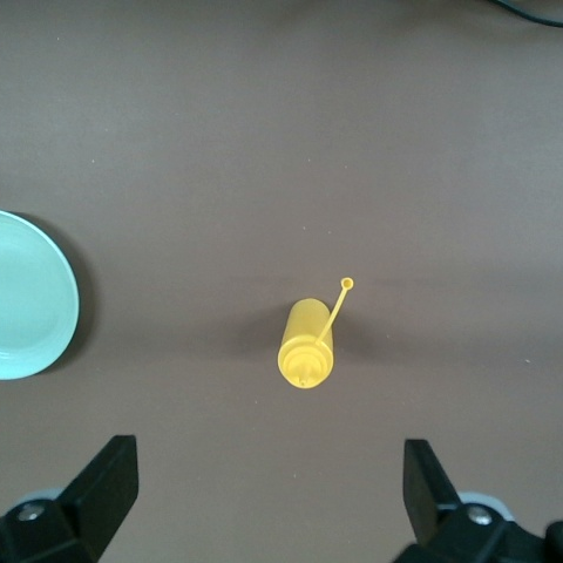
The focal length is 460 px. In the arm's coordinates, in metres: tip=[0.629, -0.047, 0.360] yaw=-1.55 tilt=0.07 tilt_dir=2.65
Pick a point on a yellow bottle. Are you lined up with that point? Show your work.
Yellow bottle: at (307, 340)
Going straight down, the gripper lands at: (302, 280)
Offset right in the image ≈ 0.008 m
Offset up in the image ≈ -0.029 m
Image right, in the arm's axes = (cos(yaw), sin(yaw)) = (cos(-1.55), sin(-1.55)) = (0.021, -1.000)
Image up, in the arm's axes = (-sin(yaw), cos(yaw)) = (1.000, 0.021)
Move = offset right × image right + offset up × image up = 0.008 × (0.021, -1.000) + (-0.029) × (1.000, 0.021) = (-0.029, -0.009) m
New position = tip + move = (0.629, -0.047) + (-0.029, -0.009) = (0.600, -0.056) m
Distance to move = √((-0.029)² + (-0.009)²) = 0.030 m
Lined up (within 0.02 m)? 0.030 ≥ 0.02, so no
